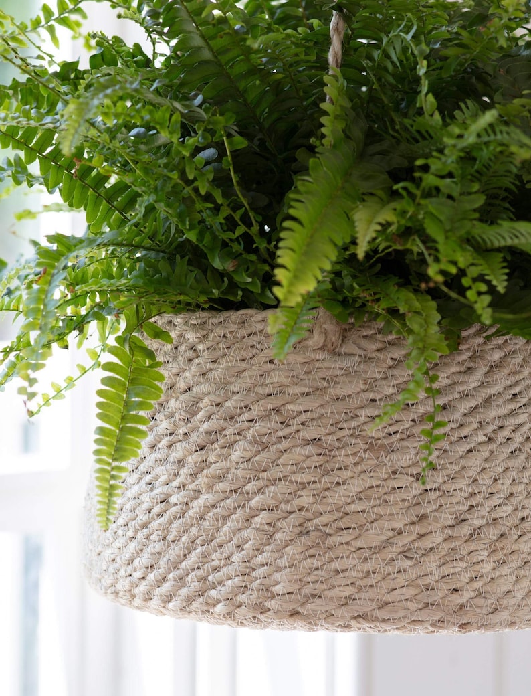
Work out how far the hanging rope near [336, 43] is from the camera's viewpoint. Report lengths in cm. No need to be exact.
59
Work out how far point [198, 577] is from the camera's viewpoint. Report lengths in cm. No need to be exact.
62
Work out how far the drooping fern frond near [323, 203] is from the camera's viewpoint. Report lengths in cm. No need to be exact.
52
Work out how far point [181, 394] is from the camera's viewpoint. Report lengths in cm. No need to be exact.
65
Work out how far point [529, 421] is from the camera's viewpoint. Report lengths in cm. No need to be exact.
64
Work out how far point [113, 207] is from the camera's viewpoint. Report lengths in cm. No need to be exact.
67
